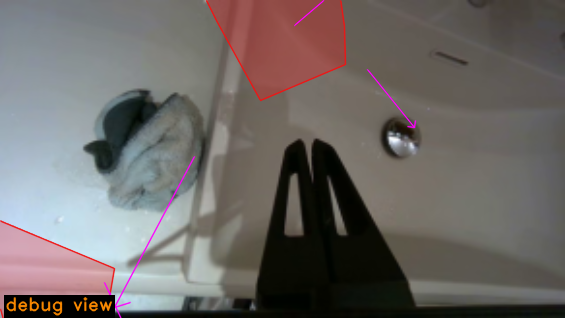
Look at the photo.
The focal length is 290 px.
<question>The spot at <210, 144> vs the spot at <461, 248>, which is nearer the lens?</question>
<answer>the spot at <210, 144></answer>
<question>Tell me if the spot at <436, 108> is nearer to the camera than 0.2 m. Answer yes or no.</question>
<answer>no</answer>
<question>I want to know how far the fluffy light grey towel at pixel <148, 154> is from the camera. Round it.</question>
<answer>0.24 m</answer>
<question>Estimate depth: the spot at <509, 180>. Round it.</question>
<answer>0.50 m</answer>
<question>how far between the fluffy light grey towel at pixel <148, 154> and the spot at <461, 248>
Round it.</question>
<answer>0.48 m</answer>
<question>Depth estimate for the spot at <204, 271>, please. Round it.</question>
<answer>0.26 m</answer>
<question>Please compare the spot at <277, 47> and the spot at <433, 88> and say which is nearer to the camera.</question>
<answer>the spot at <277, 47></answer>
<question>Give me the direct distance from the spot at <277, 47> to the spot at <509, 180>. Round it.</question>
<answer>0.46 m</answer>
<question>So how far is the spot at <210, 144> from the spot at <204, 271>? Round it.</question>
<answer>0.11 m</answer>
